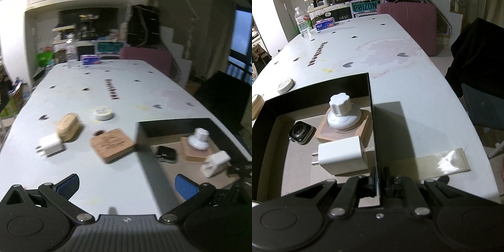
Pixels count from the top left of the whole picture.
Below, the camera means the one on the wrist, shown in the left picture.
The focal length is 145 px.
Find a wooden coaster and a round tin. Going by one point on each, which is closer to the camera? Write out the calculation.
Wooden coaster: at (112, 146), depth ≈ 28.3 cm
Round tin: at (102, 113), depth ≈ 37.2 cm
Comparison: 28.3 < 37.2
Closer to the camera: wooden coaster
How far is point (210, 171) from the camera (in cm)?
24.7
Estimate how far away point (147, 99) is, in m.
0.49
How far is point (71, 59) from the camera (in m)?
0.73
